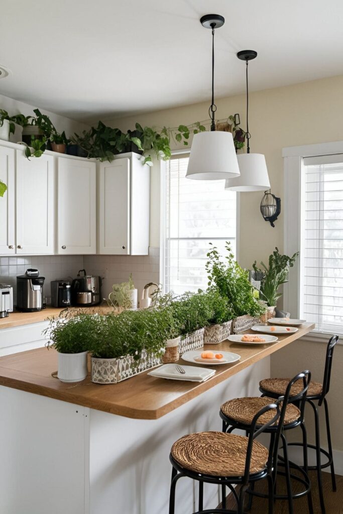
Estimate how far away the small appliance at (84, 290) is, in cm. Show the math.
Edge pixels: (85, 269), (85, 306)
Real span ≈ 35.7 cm
Span in pixels = 306 - 269 = 37 px
Focal length ≈ 450 px
Depth = focal length × real span / span in pixels = 450 × 35.7 / 37 = 434.2 cm
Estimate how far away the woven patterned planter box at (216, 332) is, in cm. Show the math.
Edge pixels: (203, 337), (231, 330)
Real span ≈ 15.8 cm
Span in pixels = √((231 - 203)² + (337 - 330)²) = 29 px
Depth = focal length × real span / span in pixels = 450 × 15.8 / 29 = 245.2 cm
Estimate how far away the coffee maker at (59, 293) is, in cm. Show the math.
Edge pixels: (61, 279), (61, 307)
Real span ≈ 26.3 cm
Span in pixels = 307 - 279 = 28 px
Depth = focal length × real span / span in pixels = 450 × 26.3 / 28 = 422.7 cm
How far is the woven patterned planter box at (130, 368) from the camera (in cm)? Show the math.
Edge pixels: (90, 371), (161, 364)
Real span ≈ 27.6 cm
Span in pixels = √((161 - 90)² + (371 - 364)²) = 71 px
Depth = focal length × real span / span in pixels = 450 × 27.6 / 71 = 174.9 cm
